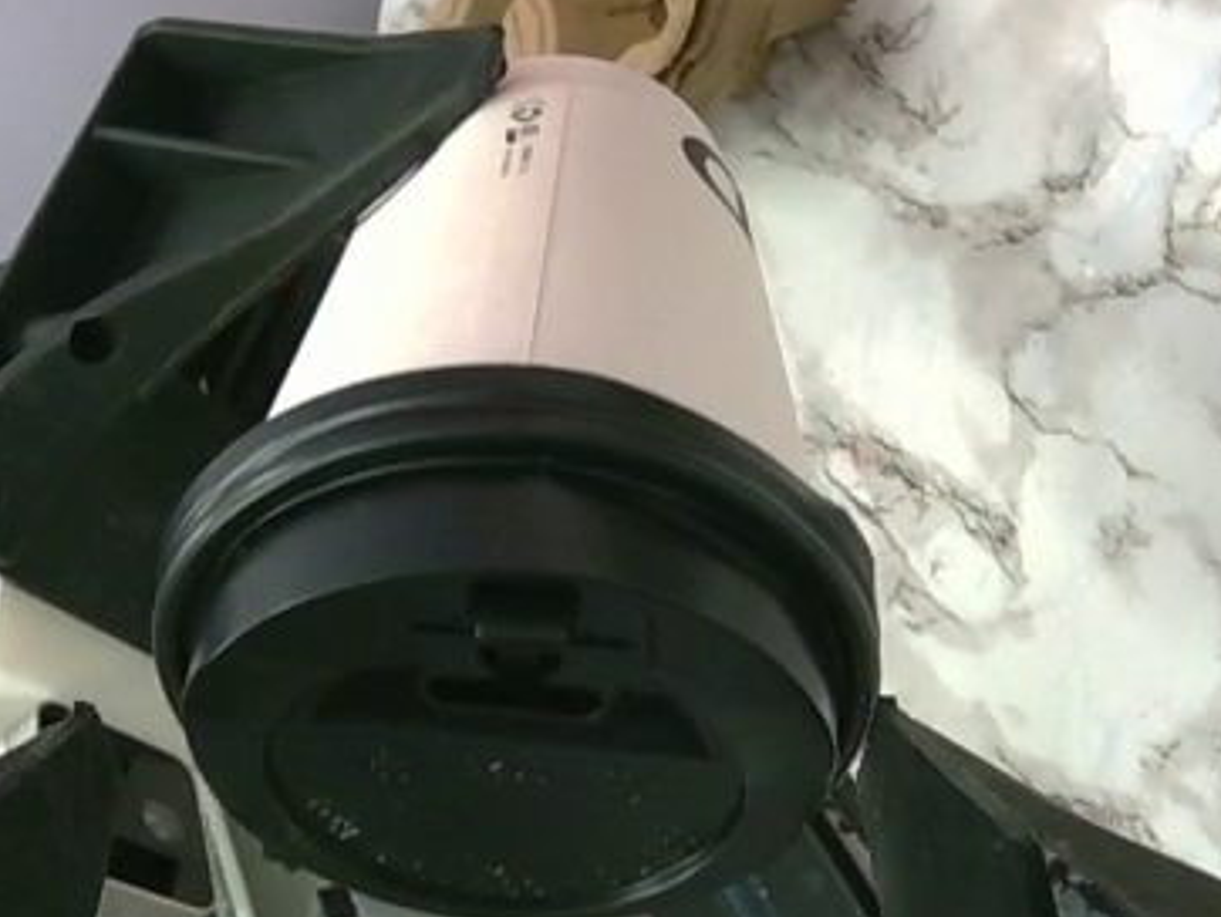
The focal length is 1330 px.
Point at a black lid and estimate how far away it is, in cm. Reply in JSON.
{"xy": [521, 642], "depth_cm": 13.7}
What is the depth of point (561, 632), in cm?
13.5
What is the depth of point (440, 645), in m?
0.140
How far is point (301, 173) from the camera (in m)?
0.215
